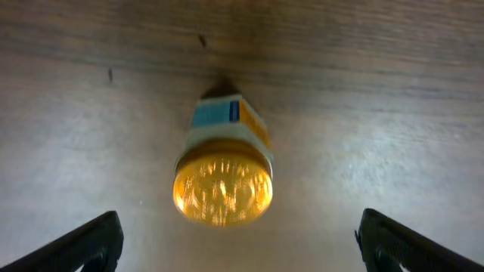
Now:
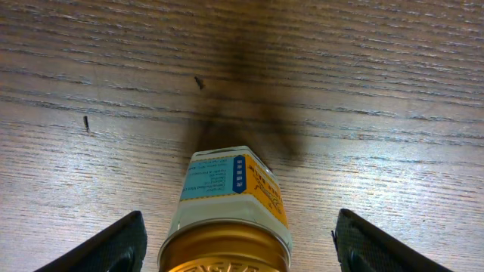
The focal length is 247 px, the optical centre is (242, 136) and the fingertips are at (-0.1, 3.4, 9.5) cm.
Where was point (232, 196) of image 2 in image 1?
[228, 124]
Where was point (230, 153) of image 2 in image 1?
[227, 99]
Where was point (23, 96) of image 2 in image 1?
[58, 52]
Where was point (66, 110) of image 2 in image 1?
[94, 64]
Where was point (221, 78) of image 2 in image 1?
[220, 38]
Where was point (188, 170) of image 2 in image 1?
[195, 111]
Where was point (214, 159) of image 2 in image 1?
[215, 102]
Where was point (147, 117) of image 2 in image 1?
[160, 70]
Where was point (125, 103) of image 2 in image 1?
[142, 58]
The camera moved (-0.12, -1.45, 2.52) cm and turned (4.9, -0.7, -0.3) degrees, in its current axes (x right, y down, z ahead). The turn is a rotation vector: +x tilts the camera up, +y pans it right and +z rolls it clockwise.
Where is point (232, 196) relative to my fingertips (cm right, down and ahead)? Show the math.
In image 1: (228, 124)
Lens distortion: small
Without the rotation = (228, 124) rotated by (-4.9, 0.7, 0.3) degrees = (231, 145)
Shift in y = 145 - 196 = -51 px
Pixels from centre = 145 - 136 = 9 px
Depth = (focal length × move down - pixels from centre × move ahead) / shift = (247 × (-1.45) - 9 × 2.52) / (-51) = (-358.15 - 22.68) / (-51) = -380.83 / (-51) = 7.5 cm
Right of the camera = (x - centre x) × depth / focal length = (232 - 242) × 7.5 / 247 = -0.3 cm
Down from the camera = (y - centre y) × depth / focal length = (196 - 136) × 7.5 / 247 = 1.8 cm
Offset = (right, down, depth) - fingertips = (-0.3, 1.8, 7.5) - (-0.1, 3.4, 9.5) = (-0.2, -1.6, -2.0) cm
Is that point where the fingertips would close? no
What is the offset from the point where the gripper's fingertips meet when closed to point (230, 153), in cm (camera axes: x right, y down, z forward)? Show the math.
In image 1: (227, 99)
Lens distortion: small
Without the rotation = (227, 99) rotated by (-4.9, 0.7, 0.3) degrees = (230, 120)
Shift in y = 120 - 153 = -33 px
Pixels from centre = 120 - 136 = -16 px
Depth = (focal length × move down - pixels from centre × move ahead) / shift = (247 × (-1.45) - (-16) × 2.52) / (-33) = (-358.15 - (-40.32)) / (-33) = -317.83 / (-33) = 9.6 cm
Right of the camera = (x - centre x) × depth / focal length = (230 - 242) × 9.6 / 247 = -0.5 cm
Down from the camera = (y - centre y) × depth / focal length = (153 - 136) × 9.6 / 247 = 0.7 cm
Offset = (right, down, depth) - fingertips = (-0.5, 0.7, 9.6) - (-0.1, 3.4, 9.5) = (-0.4, -2.7, 0.1) cm
Is that point where the fingertips would close? no
